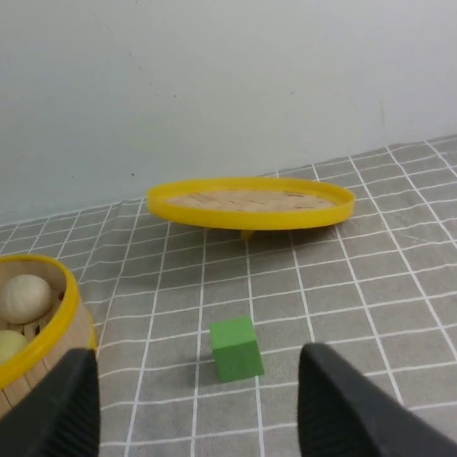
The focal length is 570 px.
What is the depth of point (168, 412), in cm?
43.5
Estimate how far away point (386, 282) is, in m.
0.503
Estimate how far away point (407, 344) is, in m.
0.432
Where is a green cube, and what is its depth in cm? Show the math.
Pixel: (235, 350)
Opposite edges: (229, 320), (242, 379)
Span in pixels = sqrt((242 - 229)^2 + (379 - 320)^2) = 60 px
Actual span ≈ 4.6 cm
Distance = focal length * actual span / span in pixels = 570 * 4.6 / 60 = 43.7 cm
